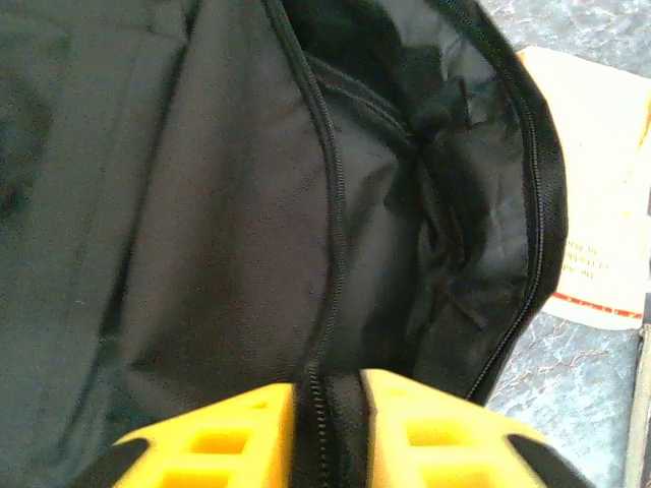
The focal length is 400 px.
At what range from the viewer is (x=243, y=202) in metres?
0.211

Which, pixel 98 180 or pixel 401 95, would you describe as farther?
pixel 401 95

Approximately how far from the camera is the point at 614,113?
0.994 feet

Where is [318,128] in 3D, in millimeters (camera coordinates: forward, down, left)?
(233, -68, 1)

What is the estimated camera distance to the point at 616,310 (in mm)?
262

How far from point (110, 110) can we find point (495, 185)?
0.182 metres

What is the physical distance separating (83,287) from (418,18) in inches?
7.82

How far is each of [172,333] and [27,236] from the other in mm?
83

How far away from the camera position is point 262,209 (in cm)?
21.7

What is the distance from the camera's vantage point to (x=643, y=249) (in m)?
0.273

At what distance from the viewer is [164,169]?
182 millimetres

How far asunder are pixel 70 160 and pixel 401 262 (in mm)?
183

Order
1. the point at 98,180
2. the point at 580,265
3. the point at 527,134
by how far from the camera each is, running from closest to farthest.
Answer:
the point at 527,134 → the point at 98,180 → the point at 580,265

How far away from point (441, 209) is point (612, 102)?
191 millimetres

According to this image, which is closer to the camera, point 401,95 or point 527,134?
point 527,134

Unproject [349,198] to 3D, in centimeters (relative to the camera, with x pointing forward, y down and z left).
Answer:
(24.0, -2.8, -1.7)

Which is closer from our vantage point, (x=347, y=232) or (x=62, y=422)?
(x=62, y=422)

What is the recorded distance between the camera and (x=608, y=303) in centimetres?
26.0

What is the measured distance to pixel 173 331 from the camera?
0.599 feet

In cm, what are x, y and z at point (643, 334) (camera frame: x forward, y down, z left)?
(28.0, 6.4, -22.8)

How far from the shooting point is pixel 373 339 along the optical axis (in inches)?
9.25

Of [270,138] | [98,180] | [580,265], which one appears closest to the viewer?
[98,180]

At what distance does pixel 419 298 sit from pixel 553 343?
0.364 ft
